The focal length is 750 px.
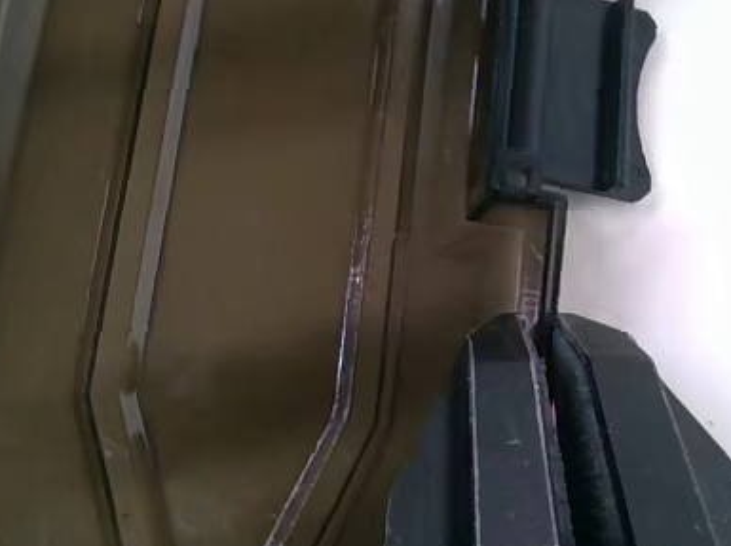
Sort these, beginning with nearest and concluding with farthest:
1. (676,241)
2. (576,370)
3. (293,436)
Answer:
(576,370)
(293,436)
(676,241)

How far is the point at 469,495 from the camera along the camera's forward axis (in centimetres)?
6.4

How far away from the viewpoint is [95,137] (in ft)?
0.346

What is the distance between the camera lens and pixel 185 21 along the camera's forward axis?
0.112 m

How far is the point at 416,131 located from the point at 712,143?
2.39 inches

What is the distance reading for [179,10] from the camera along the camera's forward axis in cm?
11.2

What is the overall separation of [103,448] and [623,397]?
64mm

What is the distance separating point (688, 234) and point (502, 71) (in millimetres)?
48

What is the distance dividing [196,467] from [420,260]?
0.041 meters

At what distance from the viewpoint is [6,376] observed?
96mm

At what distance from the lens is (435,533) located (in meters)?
0.061

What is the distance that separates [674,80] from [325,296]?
80mm

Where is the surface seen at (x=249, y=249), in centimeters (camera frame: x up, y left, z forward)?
(0.3, 1.6, 10.5)

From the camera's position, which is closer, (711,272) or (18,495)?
(18,495)

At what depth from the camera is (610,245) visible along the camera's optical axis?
0.125 m

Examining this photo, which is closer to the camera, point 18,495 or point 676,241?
point 18,495

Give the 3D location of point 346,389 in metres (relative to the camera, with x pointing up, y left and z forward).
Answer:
(-0.016, 0.002, 0.102)

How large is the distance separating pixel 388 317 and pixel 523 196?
26 mm

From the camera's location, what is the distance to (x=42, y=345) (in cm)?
9.8

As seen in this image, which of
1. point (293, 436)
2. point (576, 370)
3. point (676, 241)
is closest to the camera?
point (576, 370)

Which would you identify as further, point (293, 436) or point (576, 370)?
point (293, 436)

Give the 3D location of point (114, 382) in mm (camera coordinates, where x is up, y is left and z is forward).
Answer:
(-14, 32, 98)

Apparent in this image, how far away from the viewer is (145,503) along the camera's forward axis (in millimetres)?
95
